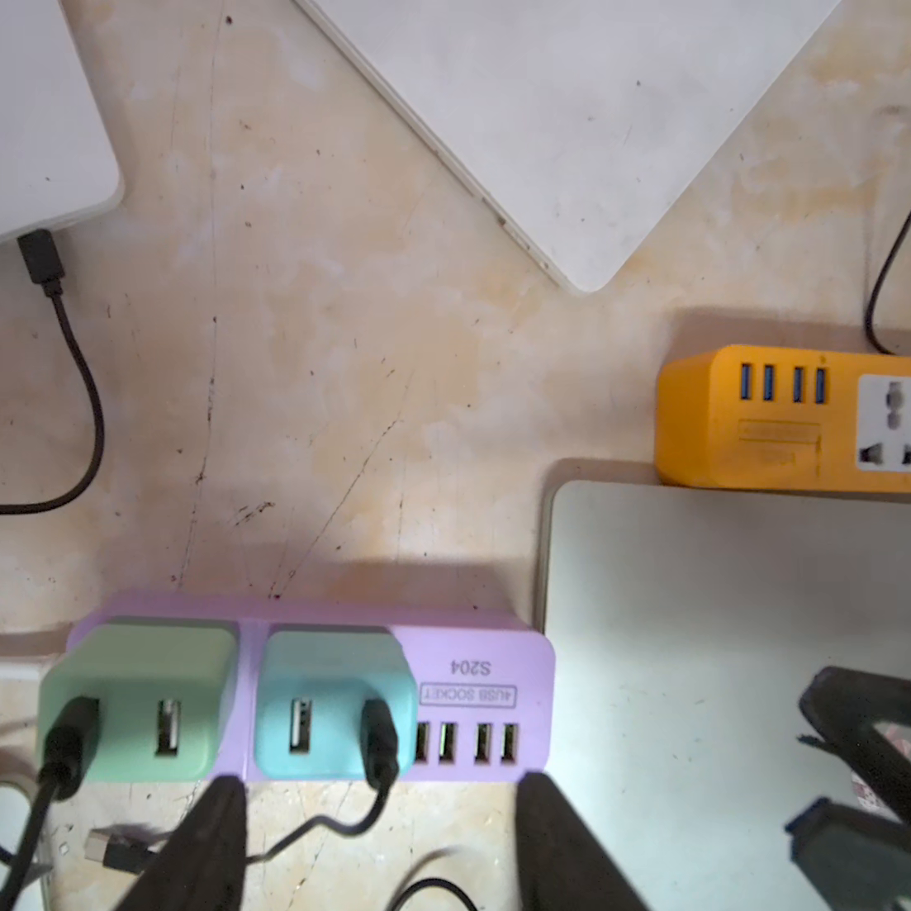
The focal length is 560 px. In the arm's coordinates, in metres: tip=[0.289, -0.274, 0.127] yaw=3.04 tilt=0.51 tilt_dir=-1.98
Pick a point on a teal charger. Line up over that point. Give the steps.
Teal charger: pixel (332, 669)
Going straight down, the gripper lands at: (347, 715)
Gap right in the image ≈ -0.003 m
Gap up in the image ≈ 0.011 m
Image right, in the arm's axes = (cos(yaw), sin(yaw)) = (cos(3.04), sin(3.04)) = (-0.995, 0.101)
Image up, in the arm's axes = (-sin(yaw), cos(yaw)) = (-0.101, -0.995)
Move = gap right · image right + gap up · image up = -0.003 · (-0.995, 0.101) + 0.011 · (-0.101, -0.995) = (0.002, -0.011) m
New position = tip + move = (0.289, -0.274) + (0.002, -0.011) = (0.291, -0.285) m
Length of the move = √(0.002² + (-0.011)²) = 0.011 m
Lined up before moving (within 0.02 m)? 0.011 < 0.02, so yes
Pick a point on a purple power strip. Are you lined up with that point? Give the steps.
Purple power strip: pixel (481, 658)
Going straight down, the gripper lands at: (347, 715)
Gap right in the image ≈ 0.050 m
Gap up in the image ≈ -0.001 m
Image right, in the arm's axes = (cos(yaw), sin(yaw)) = (cos(3.04), sin(3.04)) = (-0.995, 0.101)
Image up, in the arm's axes = (-sin(yaw), cos(yaw)) = (-0.101, -0.995)
Move = gap right · image right + gap up · image up = 0.050 · (-0.995, 0.101) + (-0.001) · (-0.101, -0.995) = (-0.050, 0.006) m
New position = tip + move = (0.289, -0.274) + (-0.050, 0.006) = (0.239, -0.268) m
Length of the move = √((-0.050)² + 0.006²) = 0.050 m
Lined up (within 0.02 m)? 0.050 ≥ 0.02, so no
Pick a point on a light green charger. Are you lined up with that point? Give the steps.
Light green charger: pixel (156, 669)
Going straight down, the gripper lands at: (347, 715)
Gap right in the image ≈ -0.045 m
Gap up in the image ≈ 0.013 m
Image right, in the arm's axes = (cos(yaw), sin(yaw)) = (cos(3.04), sin(3.04)) = (-0.995, 0.101)
Image up, in the arm's axes = (-sin(yaw), cos(yaw)) = (-0.101, -0.995)
Move = gap right · image right + gap up · image up = -0.045 · (-0.995, 0.101) + 0.013 · (-0.101, -0.995) = (0.043, -0.017) m
New position = tip + move = (0.289, -0.274) + (0.043, -0.017) = (0.332, -0.291) m
Length of the move = √(0.043² + (-0.017)²) = 0.046 m
Lined up (within 0.02 m)? 0.046 ≥ 0.02, so no
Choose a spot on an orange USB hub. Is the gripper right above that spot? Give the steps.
Orange USB hub: pixel (767, 418)
Going straight down, the gripper lands at: (347, 715)
Gap right in the image ≈ 0.159 m
Gap up in the image ≈ 0.077 m
Image right, in the arm's axes = (cos(yaw), sin(yaw)) = (cos(3.04), sin(3.04)) = (-0.995, 0.101)
Image up, in the arm's axes = (-sin(yaw), cos(yaw)) = (-0.101, -0.995)
Move = gap right · image right + gap up · image up = 0.159 · (-0.995, 0.101) + 0.077 · (-0.101, -0.995) = (-0.166, -0.061) m
New position = tip + move = (0.289, -0.274) + (-0.166, -0.061) = (0.123, -0.335) m
Length of the move = √((-0.166)² + (-0.061)²) = 0.177 m
Lined up (within 0.02 m)? 0.177 ≥ 0.02, so no
